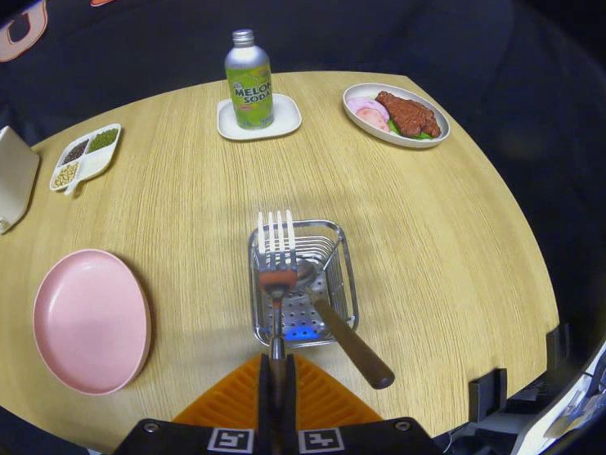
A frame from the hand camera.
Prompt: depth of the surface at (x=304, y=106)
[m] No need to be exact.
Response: approximately 0.46 meters

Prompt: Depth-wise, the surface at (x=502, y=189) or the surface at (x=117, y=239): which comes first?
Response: the surface at (x=117, y=239)

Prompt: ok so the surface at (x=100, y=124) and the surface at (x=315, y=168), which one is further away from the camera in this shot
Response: the surface at (x=100, y=124)

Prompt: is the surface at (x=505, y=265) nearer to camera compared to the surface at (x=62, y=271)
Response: no

